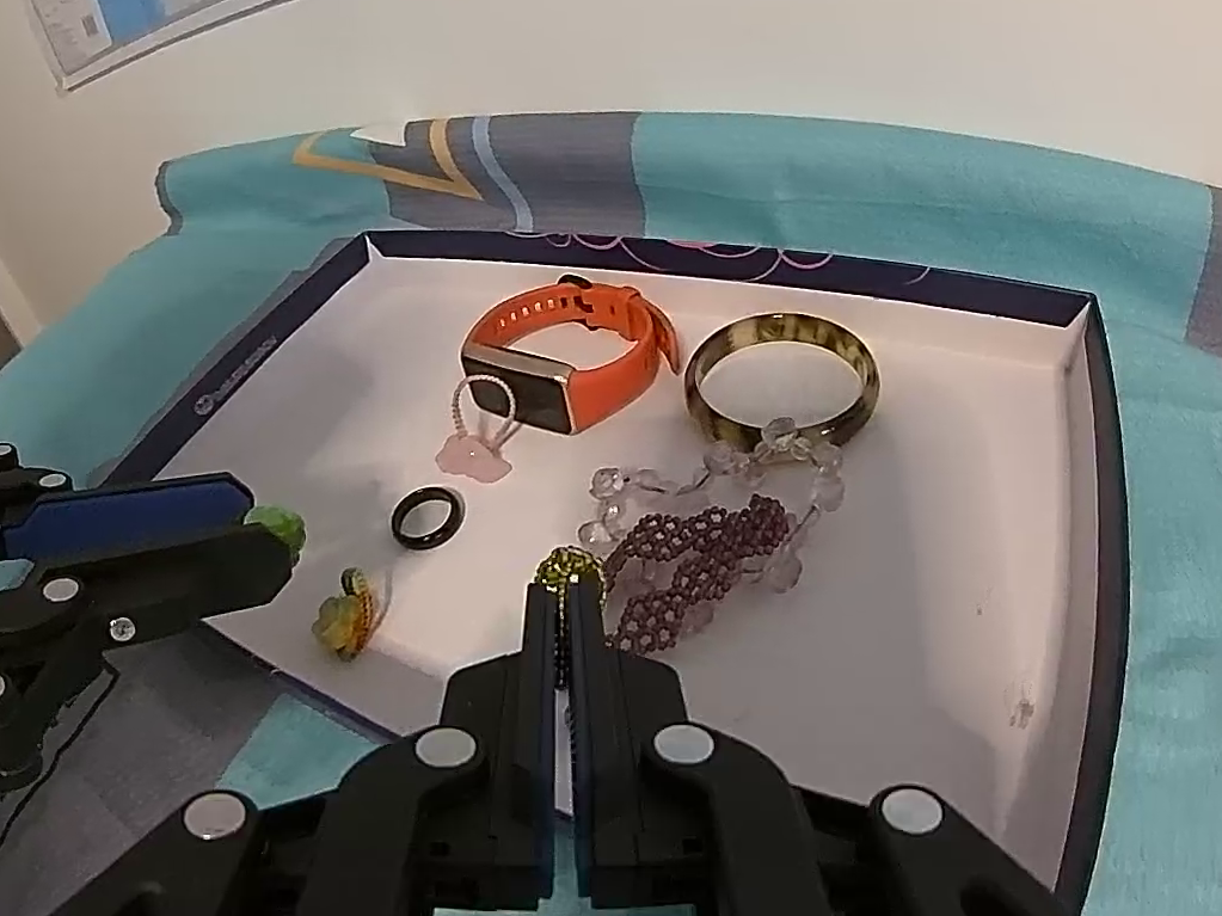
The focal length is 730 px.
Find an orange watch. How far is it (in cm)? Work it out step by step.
Location: (559, 398)
Edge pixels: (472, 394), (665, 316)
Apparent size = sqrt((665 - 472)**2 + (394 - 316)**2) = 208 px
Actual size ~ 6.9 cm
Distance = focal length * actual size / apparent size = 730 * 6.9 / 208 = 24.2 cm
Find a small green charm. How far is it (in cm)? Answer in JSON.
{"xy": [281, 522], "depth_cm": 15.1}
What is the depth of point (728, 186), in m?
0.299
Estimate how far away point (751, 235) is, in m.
0.307
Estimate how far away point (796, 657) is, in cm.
16.1
